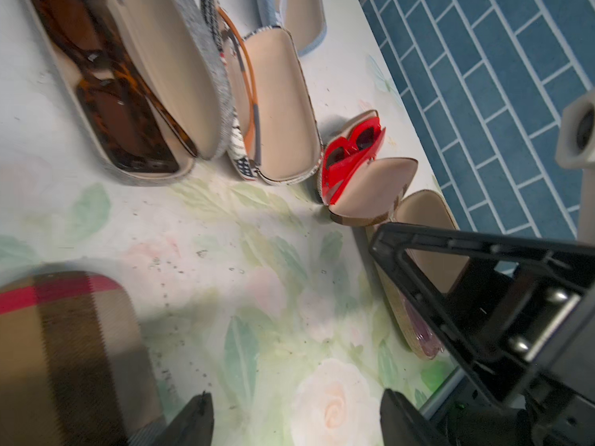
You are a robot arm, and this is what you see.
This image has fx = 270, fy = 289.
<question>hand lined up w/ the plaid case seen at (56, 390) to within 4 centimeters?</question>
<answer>No.</answer>
